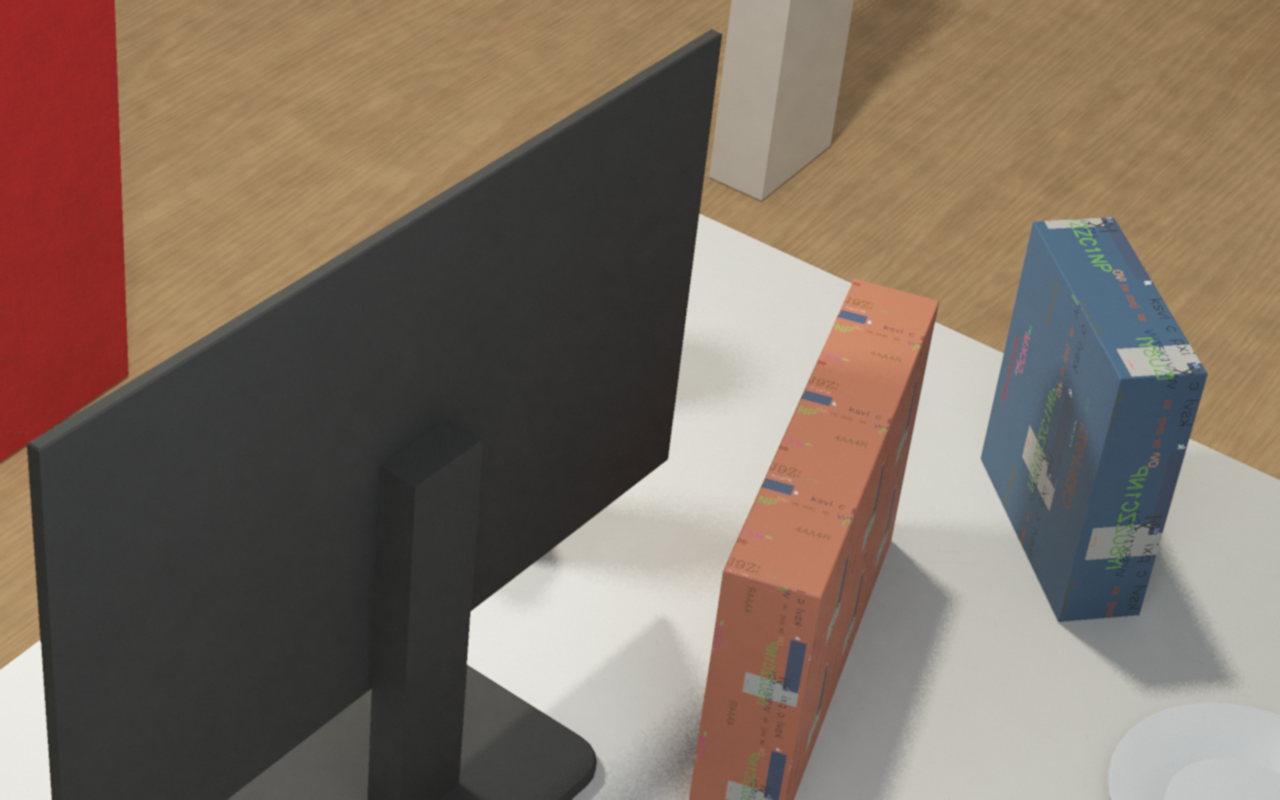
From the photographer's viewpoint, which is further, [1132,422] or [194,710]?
[1132,422]

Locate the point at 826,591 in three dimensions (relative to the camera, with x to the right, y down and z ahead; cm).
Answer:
(10.5, 10.7, 149.0)

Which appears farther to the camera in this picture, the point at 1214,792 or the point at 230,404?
the point at 1214,792

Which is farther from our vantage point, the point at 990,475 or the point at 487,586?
the point at 990,475

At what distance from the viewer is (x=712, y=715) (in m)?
1.550

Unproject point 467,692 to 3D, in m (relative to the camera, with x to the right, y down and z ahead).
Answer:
(-0.108, 0.183, 1.665)

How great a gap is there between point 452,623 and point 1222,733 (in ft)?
1.713

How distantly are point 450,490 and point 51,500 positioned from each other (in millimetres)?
288

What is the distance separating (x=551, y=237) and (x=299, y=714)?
29.7cm

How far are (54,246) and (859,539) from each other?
1.461 metres

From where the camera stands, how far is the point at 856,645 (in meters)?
1.745

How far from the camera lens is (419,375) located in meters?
1.405

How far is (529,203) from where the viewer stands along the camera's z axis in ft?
4.651

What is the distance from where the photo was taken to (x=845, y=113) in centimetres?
363.0

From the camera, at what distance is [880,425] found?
1.595 meters

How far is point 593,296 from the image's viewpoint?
152.2cm

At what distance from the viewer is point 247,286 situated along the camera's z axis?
126.05 inches

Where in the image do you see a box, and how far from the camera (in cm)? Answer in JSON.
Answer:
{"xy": [1090, 417], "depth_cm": 170.2}
